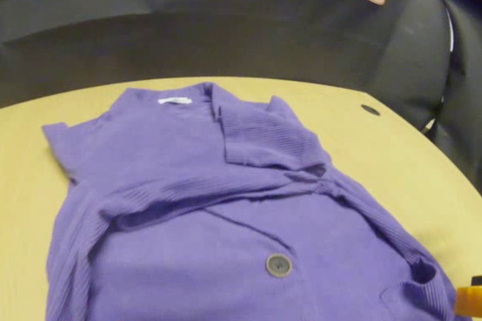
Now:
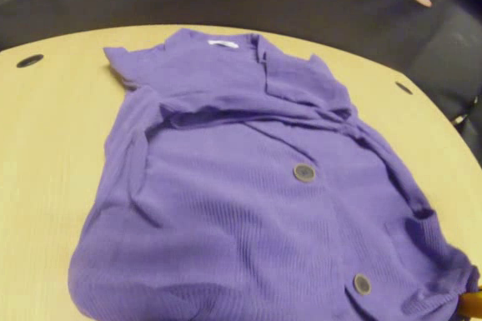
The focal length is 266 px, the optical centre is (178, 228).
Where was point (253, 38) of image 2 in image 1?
[207, 88]
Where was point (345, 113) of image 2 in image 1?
[319, 169]
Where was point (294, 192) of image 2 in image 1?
[269, 291]
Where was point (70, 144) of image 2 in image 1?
[14, 255]
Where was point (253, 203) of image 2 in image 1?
[225, 317]
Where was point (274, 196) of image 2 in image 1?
[250, 300]
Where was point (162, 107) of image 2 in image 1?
[102, 213]
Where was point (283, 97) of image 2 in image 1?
[246, 163]
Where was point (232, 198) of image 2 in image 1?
[199, 315]
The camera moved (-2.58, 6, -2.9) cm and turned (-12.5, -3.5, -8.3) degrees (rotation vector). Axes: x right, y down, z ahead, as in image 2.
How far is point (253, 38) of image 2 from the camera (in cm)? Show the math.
Match in image 1: (207, 88)
Lens distortion: too large to triangulate
Depth by eye: about 35.6 cm
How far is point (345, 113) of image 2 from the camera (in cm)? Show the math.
Match in image 1: (319, 169)
Lens distortion: too large to triangulate
Depth by eye: about 25.8 cm
